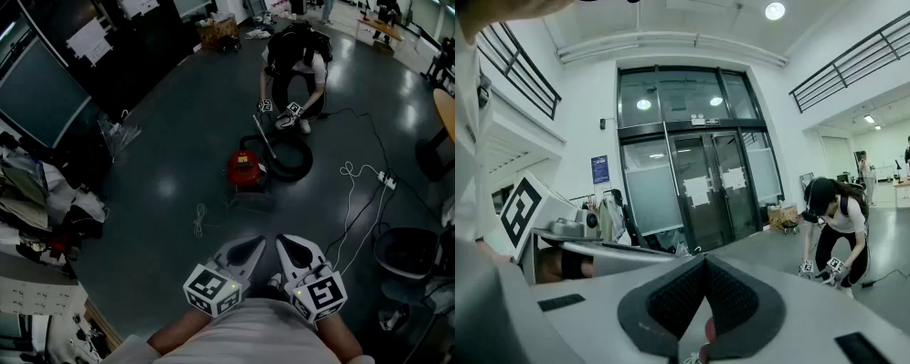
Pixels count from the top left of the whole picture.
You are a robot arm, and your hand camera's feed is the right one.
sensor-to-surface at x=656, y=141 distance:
2.89 m
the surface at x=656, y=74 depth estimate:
3.12 m
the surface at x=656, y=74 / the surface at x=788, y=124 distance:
3.88 m
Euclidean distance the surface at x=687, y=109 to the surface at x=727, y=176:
1.86 m
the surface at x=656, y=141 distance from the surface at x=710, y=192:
1.56 m
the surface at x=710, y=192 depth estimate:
2.89 m
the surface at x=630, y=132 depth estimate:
2.74 m
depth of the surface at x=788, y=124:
3.11 m
